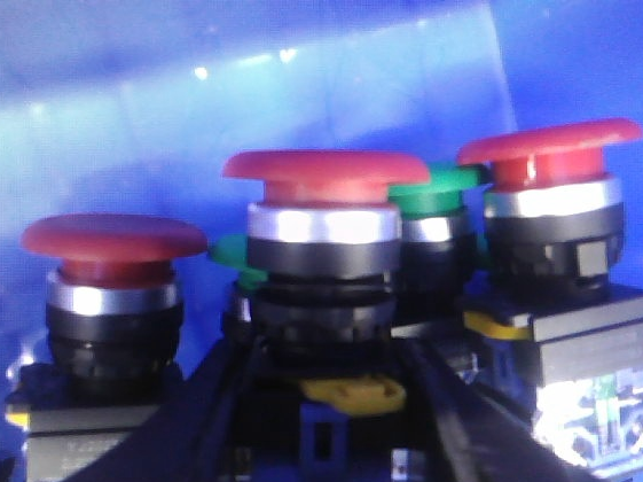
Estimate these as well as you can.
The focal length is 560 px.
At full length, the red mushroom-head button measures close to 37 mm.
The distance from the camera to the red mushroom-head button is 93 mm.
